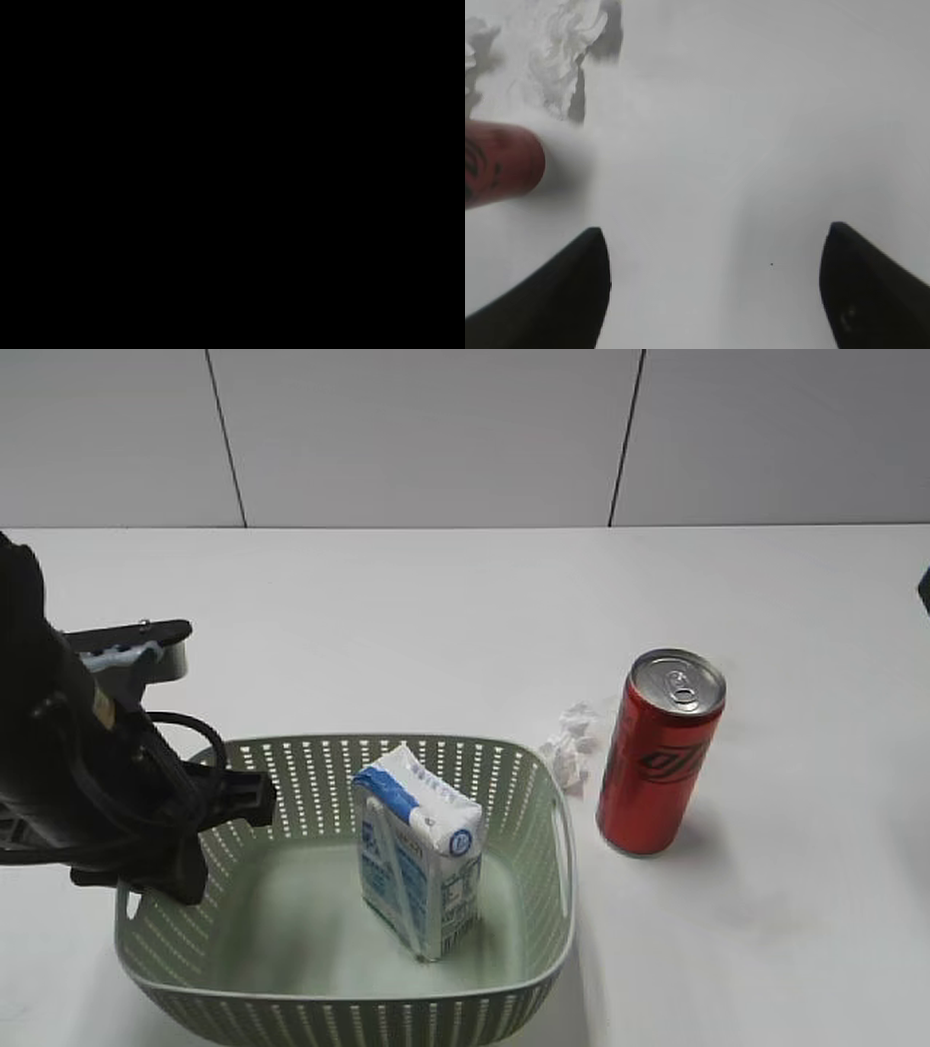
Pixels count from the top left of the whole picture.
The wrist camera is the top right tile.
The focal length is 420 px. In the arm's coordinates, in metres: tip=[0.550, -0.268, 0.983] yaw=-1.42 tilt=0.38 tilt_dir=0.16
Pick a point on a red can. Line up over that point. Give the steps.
Red can: at (487, 166)
Going straight down, the gripper lands at: (713, 195)
Error right in the image ≈ -0.122 m
Error up in the image ≈ 0.025 m
Image right, in the arm's axes = (cos(yaw), sin(yaw)) = (cos(-1.42), sin(-1.42)) = (0.150, -0.989)
Image up, in the arm's axes = (-sin(yaw), cos(yaw)) = (0.989, 0.150)
Move = error right × image right + error up × image up = -0.122 × (0.150, -0.989) + 0.025 × (0.989, 0.150) = (0.006, 0.124) m
Target = tip + move = (0.550, -0.268) + (0.006, 0.124) = (0.556, -0.144) m
Distance to move = √(0.006² + 0.124²) = 0.124 m
Lined up before moving (within 0.02 m)? 0.124 ≥ 0.02, so no
